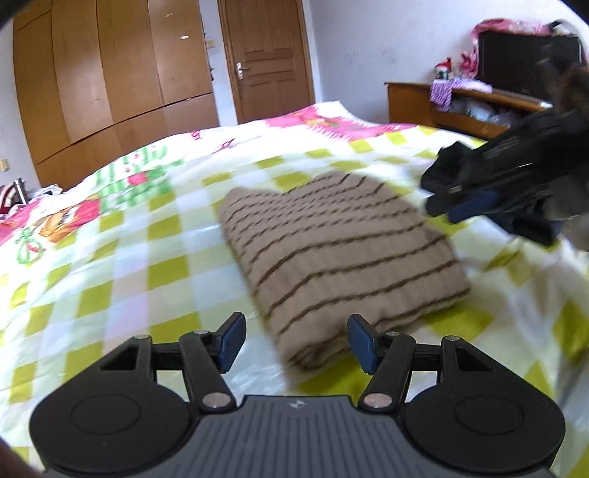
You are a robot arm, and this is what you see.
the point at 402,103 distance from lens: 1257 mm
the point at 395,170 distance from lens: 452 mm
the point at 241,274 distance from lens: 284 mm
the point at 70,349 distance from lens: 208 mm
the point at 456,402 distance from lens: 53 mm
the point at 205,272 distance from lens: 298 mm
